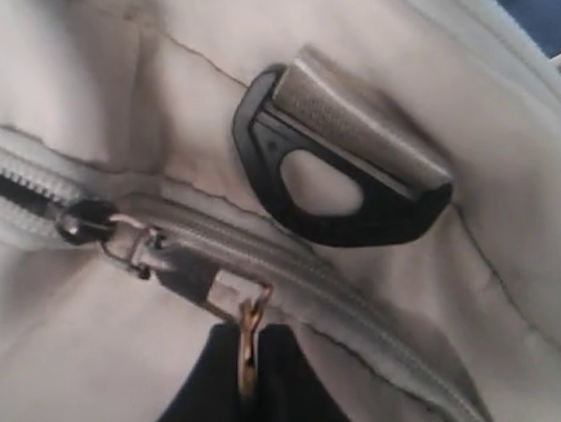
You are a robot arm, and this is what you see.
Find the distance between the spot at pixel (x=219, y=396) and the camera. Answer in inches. 3.5 in or so.
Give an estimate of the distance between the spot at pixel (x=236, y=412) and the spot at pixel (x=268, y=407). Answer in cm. approx 0.5 cm
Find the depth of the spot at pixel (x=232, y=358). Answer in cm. Around 10.1 cm.
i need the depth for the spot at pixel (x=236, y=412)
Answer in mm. About 89 mm from the camera.
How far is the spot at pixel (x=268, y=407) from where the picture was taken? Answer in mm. 90 mm.
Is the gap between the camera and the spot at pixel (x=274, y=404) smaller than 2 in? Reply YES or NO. NO.
